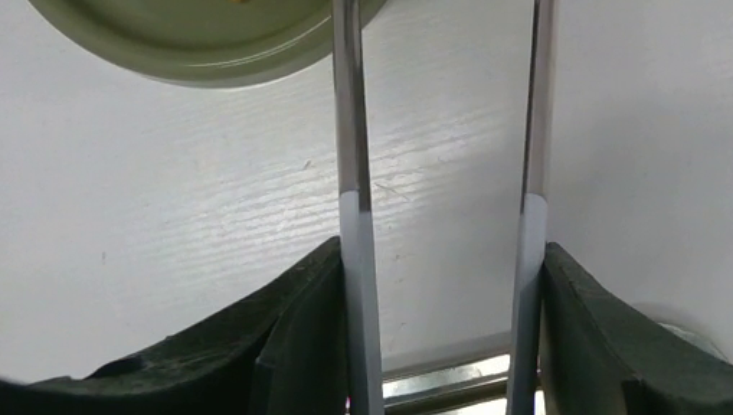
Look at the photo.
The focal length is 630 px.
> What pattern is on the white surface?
Woodgrain
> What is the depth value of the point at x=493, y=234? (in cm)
23.4 centimetres
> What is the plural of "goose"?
It is "geese"
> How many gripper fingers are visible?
Two
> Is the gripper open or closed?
It is open
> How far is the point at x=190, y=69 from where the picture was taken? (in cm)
24.3 centimetres
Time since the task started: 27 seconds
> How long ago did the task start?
The task started 27 seconds ago.
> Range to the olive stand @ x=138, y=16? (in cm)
24.8 centimetres
